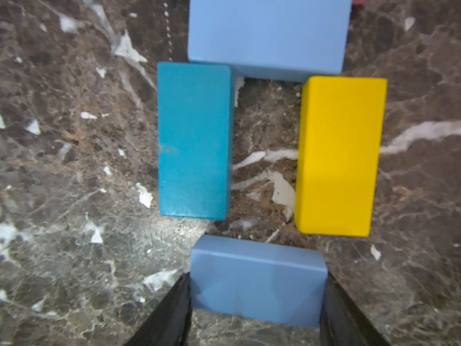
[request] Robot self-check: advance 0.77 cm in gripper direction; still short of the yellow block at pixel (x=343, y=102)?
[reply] Yep.
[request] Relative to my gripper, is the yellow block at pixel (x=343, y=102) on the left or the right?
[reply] Right.
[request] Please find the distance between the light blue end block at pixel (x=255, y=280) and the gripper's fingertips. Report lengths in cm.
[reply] About 1.2 cm.
